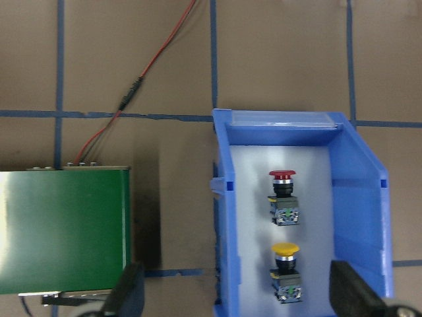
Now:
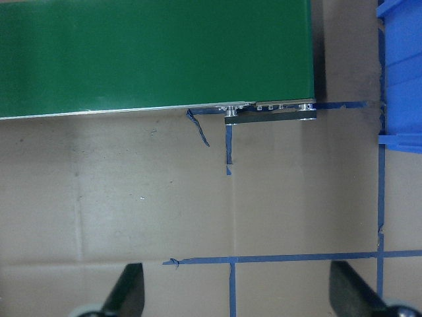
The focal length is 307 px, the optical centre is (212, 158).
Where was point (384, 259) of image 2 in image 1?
out of view
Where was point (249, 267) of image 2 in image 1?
out of view
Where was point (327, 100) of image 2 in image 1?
[162, 268]
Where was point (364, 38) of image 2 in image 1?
[200, 206]
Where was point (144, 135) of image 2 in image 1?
out of view
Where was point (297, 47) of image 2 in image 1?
[111, 234]
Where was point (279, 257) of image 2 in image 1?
out of view
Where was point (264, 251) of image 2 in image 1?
out of view
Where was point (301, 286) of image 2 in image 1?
out of view
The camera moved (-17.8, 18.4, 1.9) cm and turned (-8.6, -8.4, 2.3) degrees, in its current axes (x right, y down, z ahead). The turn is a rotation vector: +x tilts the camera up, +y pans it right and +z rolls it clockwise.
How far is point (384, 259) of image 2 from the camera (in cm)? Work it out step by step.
In image 1: out of view, so can't triangulate
Depth: about 49.1 cm
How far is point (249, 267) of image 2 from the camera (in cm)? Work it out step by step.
In image 1: out of view, so can't triangulate
Depth: about 49.6 cm
